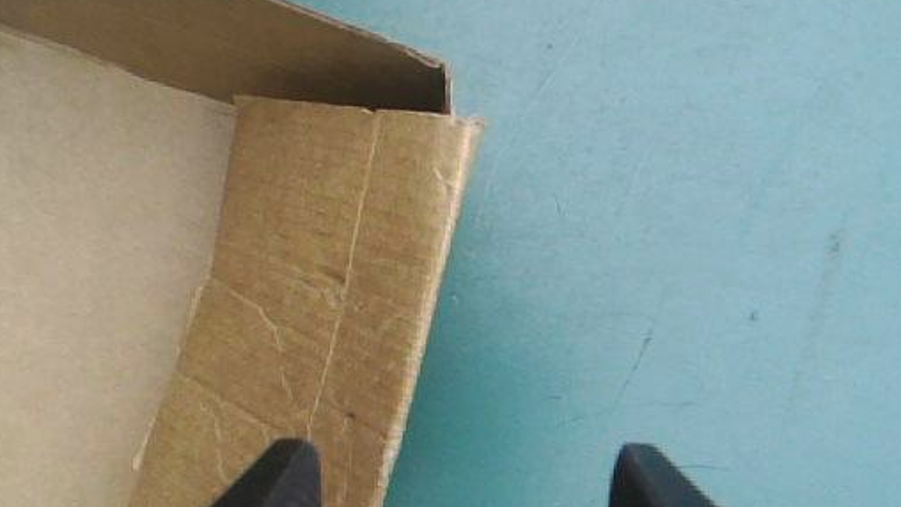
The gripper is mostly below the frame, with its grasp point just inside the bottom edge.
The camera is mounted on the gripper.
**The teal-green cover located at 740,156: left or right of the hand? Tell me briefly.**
Pretty sure it's right.

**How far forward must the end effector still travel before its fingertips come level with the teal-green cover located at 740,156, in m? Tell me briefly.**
0.194 m forward.

